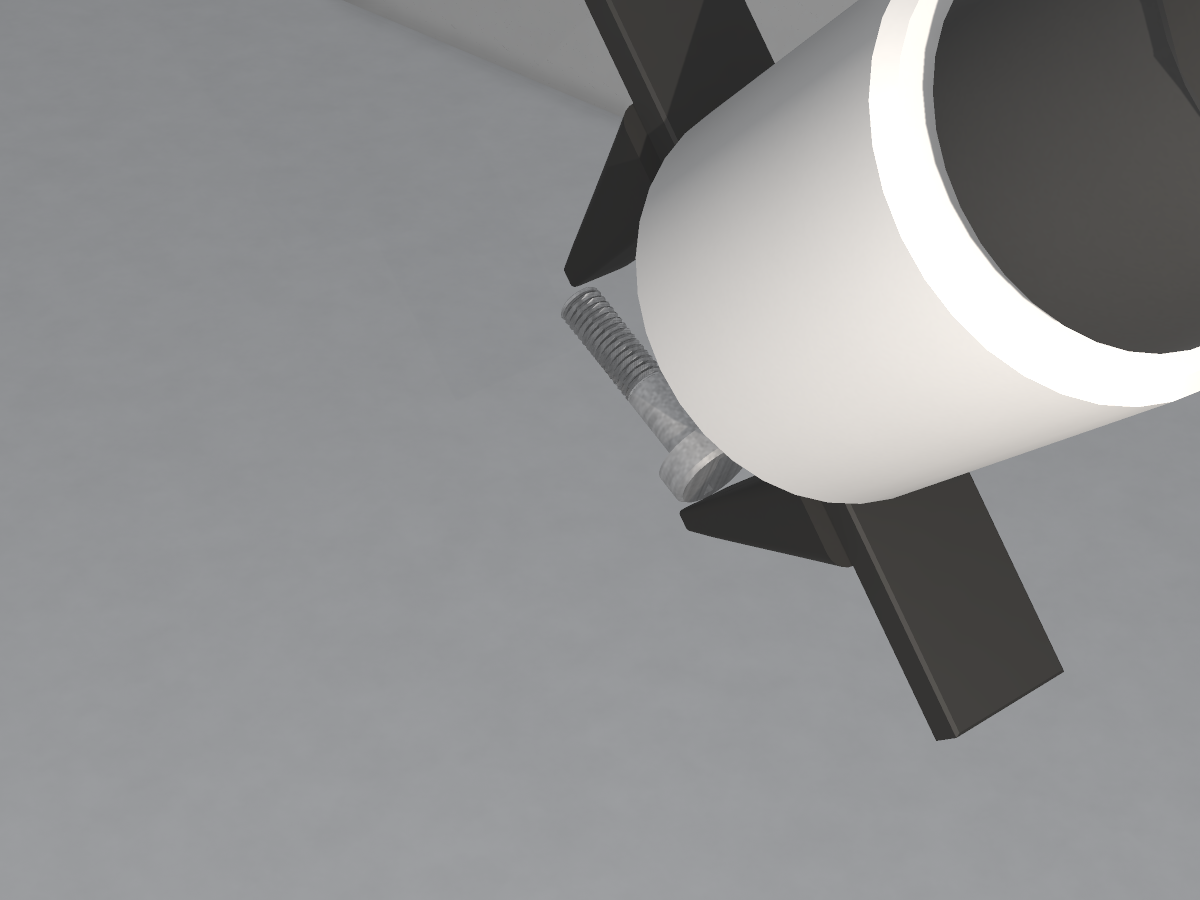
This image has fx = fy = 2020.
Could you estimate how far the bolt at <650, 397> is from the camera?
1. 0.180 m 2. 0.096 m 3. 0.052 m 4. 0.334 m
4. 0.334 m
distance camera pixel <537, 17>
1. 1.584 m 2. 3.371 m
2. 3.371 m
What's the distance to pixel <376, 845> from the camera position?
1. 2.002 m 2. 3.249 m 3. 5.275 m
1. 2.002 m
what depth is pixel <857, 400> at
1. 0.121 m 2. 0.246 m 3. 0.172 m
2. 0.246 m
